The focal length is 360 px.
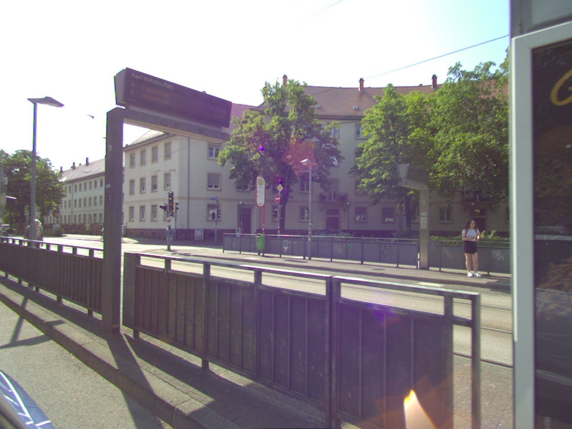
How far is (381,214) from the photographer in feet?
127

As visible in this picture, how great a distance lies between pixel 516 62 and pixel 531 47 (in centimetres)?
15

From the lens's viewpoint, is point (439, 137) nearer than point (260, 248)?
No

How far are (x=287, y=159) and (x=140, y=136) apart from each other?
21.2 meters

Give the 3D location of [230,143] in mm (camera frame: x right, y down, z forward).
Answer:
(-5068, -6357, 32891)

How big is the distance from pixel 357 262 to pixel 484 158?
13.2 meters

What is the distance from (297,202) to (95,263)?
26.2 m

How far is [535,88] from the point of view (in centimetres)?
149

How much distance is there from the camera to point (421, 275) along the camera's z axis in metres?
9.49

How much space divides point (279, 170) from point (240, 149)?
377cm

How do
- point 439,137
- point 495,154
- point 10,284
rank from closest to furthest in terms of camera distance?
point 10,284 → point 495,154 → point 439,137

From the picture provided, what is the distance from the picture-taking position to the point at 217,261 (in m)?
14.7

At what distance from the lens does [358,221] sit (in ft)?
128

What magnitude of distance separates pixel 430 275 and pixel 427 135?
15.5 meters

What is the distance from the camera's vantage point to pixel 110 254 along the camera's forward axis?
18686 millimetres

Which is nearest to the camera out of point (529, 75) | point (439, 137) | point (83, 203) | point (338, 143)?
point (529, 75)

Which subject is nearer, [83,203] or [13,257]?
[13,257]

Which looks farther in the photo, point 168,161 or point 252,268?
point 168,161

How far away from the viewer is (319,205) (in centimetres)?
3874

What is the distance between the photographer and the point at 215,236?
31.4m

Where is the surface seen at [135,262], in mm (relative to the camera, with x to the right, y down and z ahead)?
(-5955, 1856, 14372)

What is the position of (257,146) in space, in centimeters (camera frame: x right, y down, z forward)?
(-242, -560, 3039)

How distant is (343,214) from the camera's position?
128 ft
